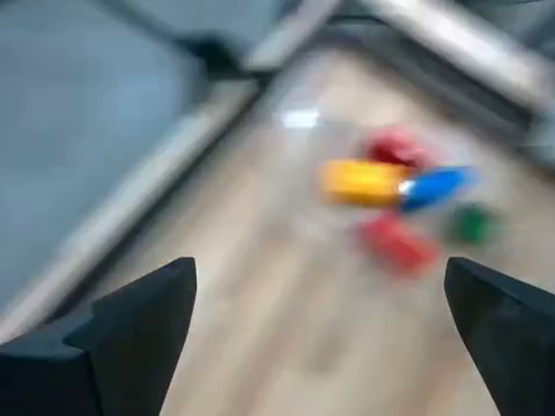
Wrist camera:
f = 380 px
Q: The point at <530, 121> is how far from the camera?
A: 16.9 inches from the camera.
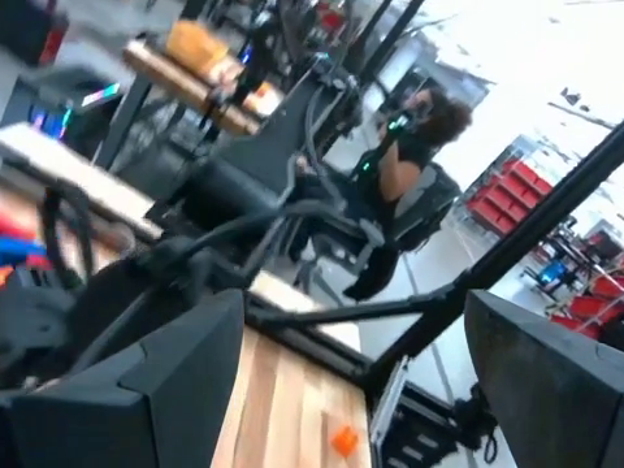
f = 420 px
Q: The point at <328, 416> is how far from the camera?
A: 25.9 inches from the camera.
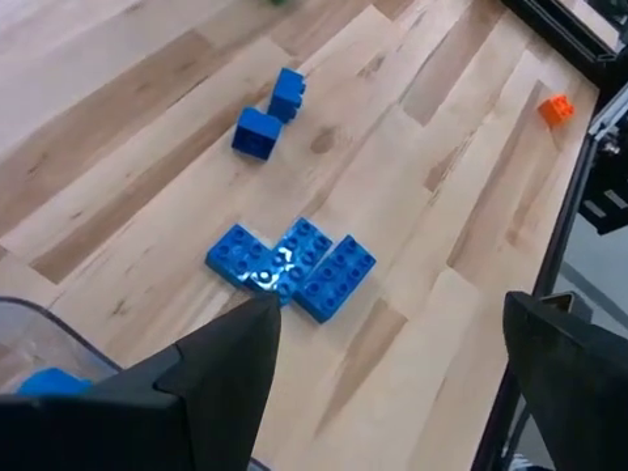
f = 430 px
Q: The point at <84, 357> is how far from the camera?
A: 10.5 inches from the camera.
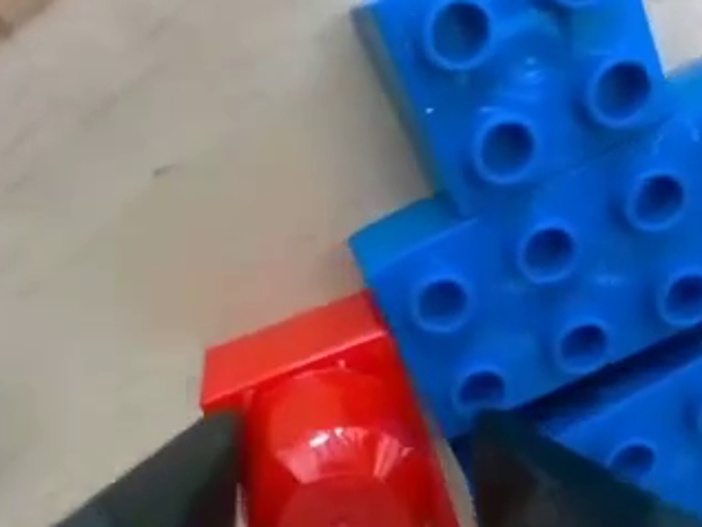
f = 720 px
Q: The point at <384, 344> is how far from the camera?
A: 3.9 inches from the camera.
